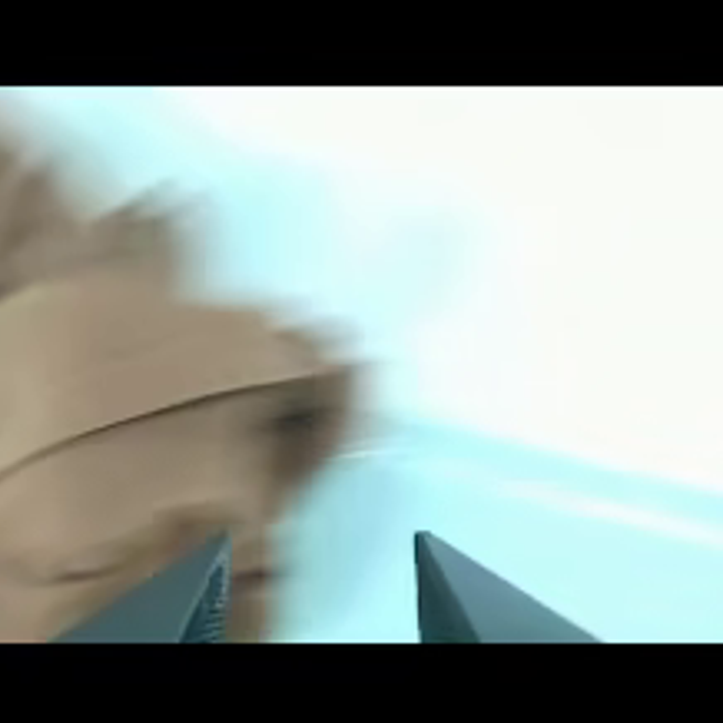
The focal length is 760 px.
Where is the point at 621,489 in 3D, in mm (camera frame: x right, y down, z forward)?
(114, 56, 339)

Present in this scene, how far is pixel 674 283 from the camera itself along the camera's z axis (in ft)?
1.055

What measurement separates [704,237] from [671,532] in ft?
0.414

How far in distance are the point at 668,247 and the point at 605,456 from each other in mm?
91

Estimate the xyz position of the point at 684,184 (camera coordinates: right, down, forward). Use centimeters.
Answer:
(12.6, -6.9, 31.3)

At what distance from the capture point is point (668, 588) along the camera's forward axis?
1.115 feet

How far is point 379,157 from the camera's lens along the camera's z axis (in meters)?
0.324

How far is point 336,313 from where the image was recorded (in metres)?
0.341

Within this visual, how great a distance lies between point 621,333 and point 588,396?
0.098ft

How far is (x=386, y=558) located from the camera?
0.355m

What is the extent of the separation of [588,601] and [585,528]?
0.110 ft

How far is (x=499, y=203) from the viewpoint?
0.322 meters

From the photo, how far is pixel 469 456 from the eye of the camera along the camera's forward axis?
1.133ft

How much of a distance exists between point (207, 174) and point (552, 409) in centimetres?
18.4

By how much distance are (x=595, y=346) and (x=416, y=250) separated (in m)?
0.086

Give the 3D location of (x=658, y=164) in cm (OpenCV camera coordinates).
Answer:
(11.6, -7.7, 31.1)

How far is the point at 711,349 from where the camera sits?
0.326 m

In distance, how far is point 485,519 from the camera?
0.348m
